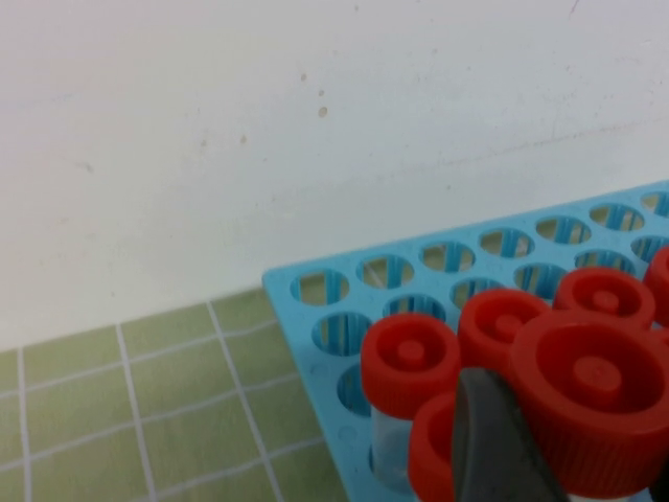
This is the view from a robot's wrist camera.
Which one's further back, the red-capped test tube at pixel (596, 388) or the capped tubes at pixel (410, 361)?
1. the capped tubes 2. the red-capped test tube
1. the capped tubes
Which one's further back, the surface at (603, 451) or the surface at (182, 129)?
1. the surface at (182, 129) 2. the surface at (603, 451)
1. the surface at (182, 129)
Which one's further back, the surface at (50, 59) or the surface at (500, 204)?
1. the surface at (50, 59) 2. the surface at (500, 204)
2. the surface at (500, 204)
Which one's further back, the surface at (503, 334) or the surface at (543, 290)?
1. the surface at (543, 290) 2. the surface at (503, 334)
1. the surface at (543, 290)
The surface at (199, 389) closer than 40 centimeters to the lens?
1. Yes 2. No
1. Yes
